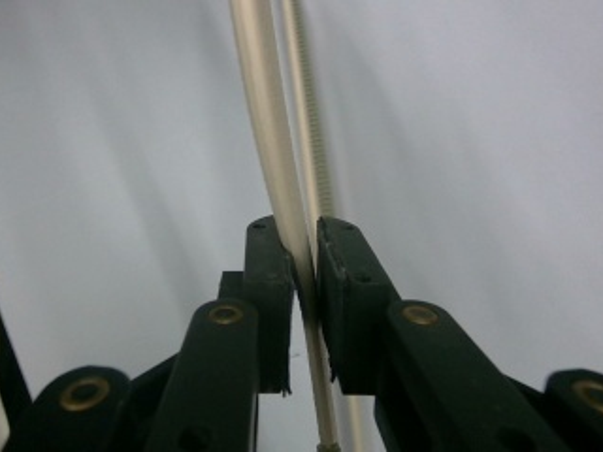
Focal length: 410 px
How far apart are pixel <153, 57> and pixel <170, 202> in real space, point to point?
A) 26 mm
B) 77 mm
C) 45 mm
B
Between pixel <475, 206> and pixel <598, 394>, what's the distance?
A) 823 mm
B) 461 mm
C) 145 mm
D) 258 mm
C
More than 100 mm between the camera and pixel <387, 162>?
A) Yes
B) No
A
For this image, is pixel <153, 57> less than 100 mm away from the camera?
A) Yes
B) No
B
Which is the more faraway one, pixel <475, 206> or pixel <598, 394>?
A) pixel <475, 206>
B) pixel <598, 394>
A
